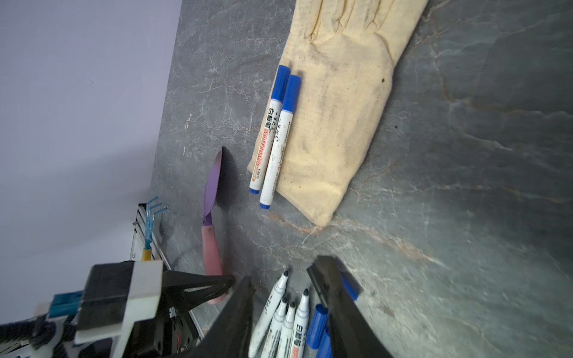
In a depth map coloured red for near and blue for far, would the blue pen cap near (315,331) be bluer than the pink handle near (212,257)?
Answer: No
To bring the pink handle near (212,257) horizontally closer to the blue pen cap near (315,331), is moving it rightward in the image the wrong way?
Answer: No
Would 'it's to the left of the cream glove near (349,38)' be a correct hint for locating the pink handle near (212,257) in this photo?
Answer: Yes
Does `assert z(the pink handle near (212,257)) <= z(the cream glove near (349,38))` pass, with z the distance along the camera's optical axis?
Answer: No
